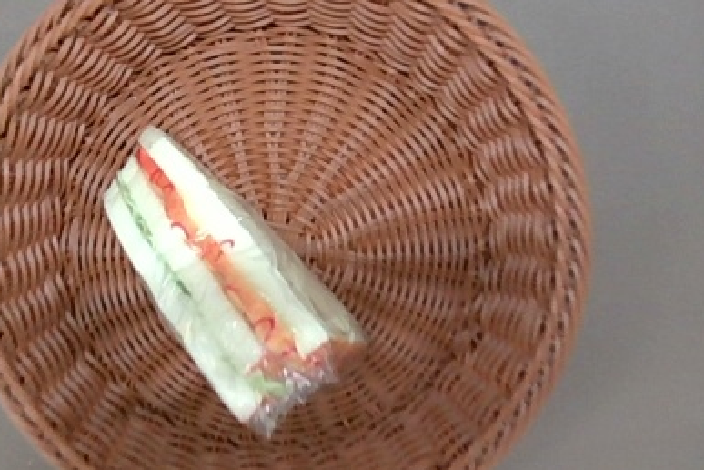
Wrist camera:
Input: For my lab report, what is the width of the basket? Use centimetres. A rough figure will do.
Output: 29 centimetres.
